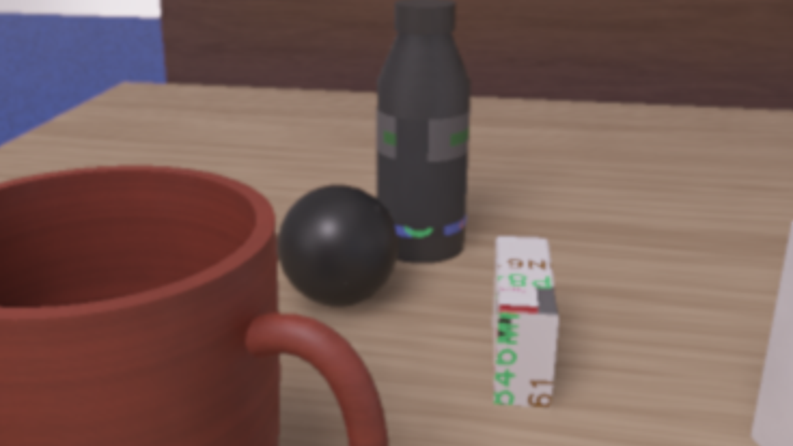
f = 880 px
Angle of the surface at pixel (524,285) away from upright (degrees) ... 90
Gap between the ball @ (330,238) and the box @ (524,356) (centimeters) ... 4
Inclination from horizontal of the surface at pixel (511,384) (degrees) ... 90
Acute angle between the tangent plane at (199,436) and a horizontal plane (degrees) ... 88
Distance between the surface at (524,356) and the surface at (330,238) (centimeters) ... 10
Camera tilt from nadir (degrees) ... 67
